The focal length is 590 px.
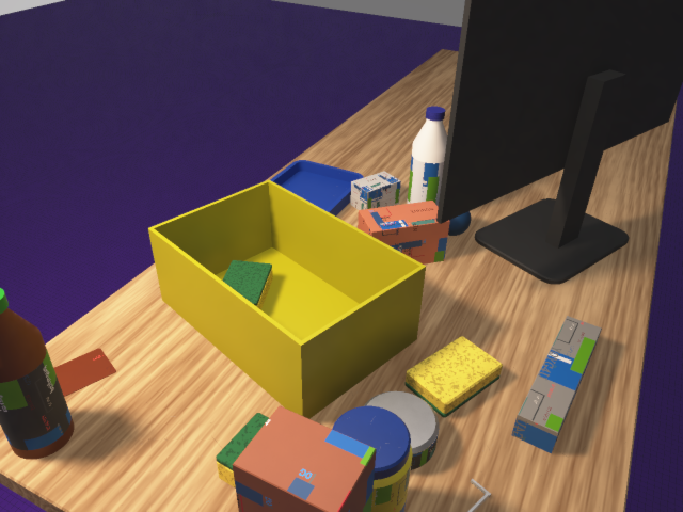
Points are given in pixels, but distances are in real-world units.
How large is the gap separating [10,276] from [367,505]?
6.299ft

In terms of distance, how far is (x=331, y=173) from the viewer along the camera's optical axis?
114.0 cm

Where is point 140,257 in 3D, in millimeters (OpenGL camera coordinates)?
(-717, -6, -2112)

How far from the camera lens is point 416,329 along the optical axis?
2.517 feet

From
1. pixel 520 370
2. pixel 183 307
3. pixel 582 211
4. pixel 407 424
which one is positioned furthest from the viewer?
pixel 582 211

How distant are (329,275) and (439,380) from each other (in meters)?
0.25

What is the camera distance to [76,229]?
2.25 m

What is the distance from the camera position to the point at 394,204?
1066 mm

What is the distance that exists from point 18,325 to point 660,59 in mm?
952

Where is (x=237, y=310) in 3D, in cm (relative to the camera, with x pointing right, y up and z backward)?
(-11.8, -6.2, -67.2)

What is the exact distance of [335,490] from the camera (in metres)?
0.41

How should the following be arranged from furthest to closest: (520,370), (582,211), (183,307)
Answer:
1. (582,211)
2. (183,307)
3. (520,370)

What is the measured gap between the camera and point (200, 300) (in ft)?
2.42

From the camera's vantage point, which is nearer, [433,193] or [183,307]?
[183,307]

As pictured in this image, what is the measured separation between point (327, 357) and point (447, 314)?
0.812 ft

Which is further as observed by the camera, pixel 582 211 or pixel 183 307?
pixel 582 211

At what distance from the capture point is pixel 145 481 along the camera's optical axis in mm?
601

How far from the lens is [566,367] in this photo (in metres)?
0.69

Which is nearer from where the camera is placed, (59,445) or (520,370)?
(59,445)

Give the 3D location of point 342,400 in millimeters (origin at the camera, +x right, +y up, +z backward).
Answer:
(1, -169, -694)

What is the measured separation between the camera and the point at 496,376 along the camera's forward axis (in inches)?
28.19

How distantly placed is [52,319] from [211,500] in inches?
57.67

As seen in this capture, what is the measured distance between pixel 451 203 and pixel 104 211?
195.1 cm
